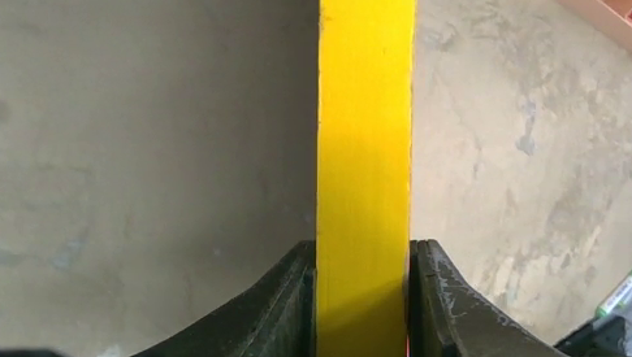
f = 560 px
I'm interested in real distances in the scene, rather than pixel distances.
the point at (421, 47) to the point at (407, 345) dist - 37.6cm
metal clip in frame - no
the point at (128, 203) depth (from camera) - 34.1cm
